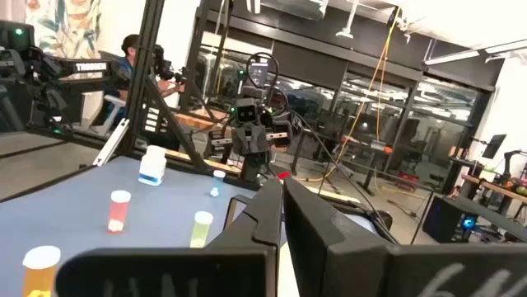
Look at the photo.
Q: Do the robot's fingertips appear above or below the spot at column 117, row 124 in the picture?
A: Below.
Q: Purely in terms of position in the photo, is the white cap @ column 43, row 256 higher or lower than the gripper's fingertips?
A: Lower.
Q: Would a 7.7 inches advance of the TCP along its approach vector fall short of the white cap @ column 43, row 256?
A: No.
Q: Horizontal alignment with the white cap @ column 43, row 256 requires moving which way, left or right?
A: left
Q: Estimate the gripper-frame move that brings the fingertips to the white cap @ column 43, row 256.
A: Left by 8.4 inches; down by 5.0 inches; forward by 4.0 inches.
